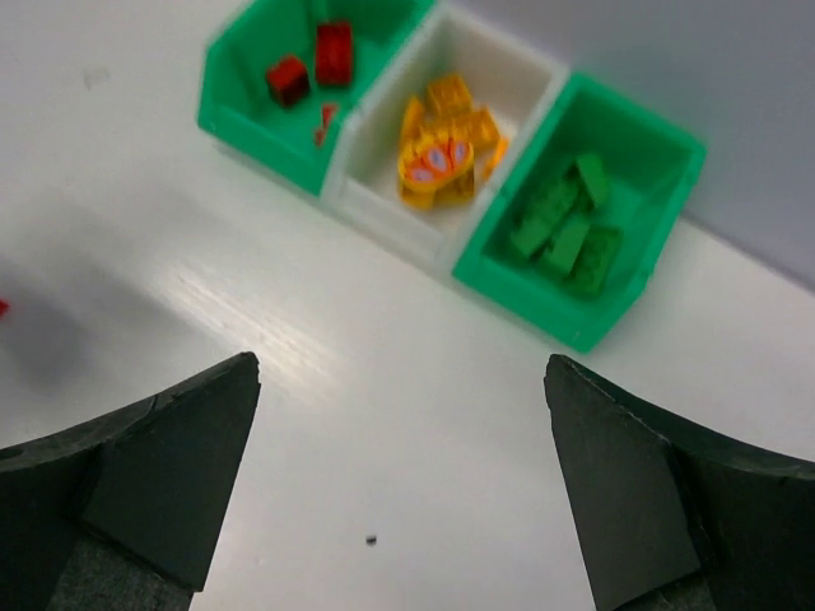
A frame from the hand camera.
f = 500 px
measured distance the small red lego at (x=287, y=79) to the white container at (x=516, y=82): 7.6 inches.
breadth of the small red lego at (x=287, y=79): 1.4 inches.
